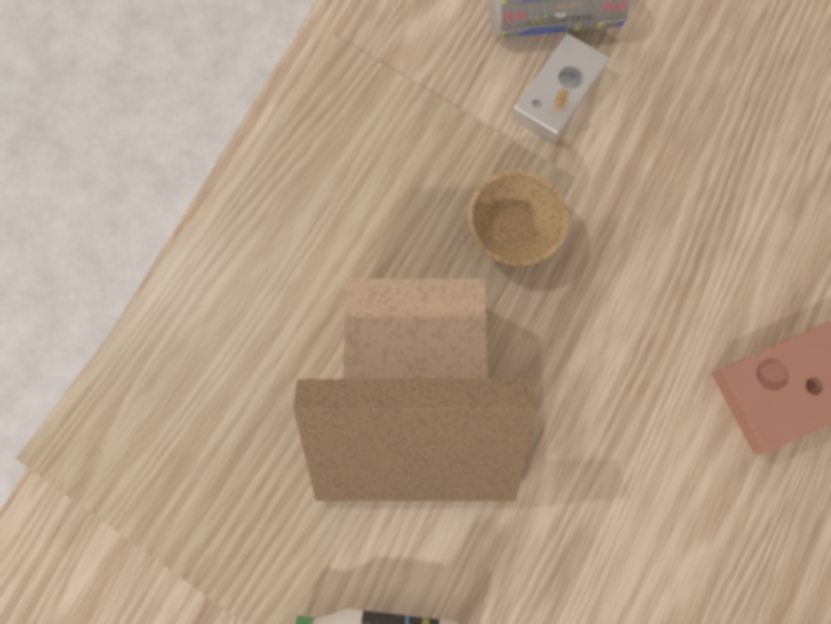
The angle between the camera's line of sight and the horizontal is 78 deg.
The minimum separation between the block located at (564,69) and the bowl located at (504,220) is 6 centimetres.
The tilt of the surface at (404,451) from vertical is 29 deg.
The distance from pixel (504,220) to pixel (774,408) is 29 centimetres.
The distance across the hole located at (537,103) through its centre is 1 centimetre.
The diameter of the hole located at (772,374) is 3 centimetres.
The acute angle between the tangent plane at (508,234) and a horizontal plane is 0 deg.
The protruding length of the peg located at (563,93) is 2 centimetres.
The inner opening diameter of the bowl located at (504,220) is 8 centimetres.
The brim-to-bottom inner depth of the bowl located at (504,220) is 3 centimetres.
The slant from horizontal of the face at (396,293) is 0 deg.
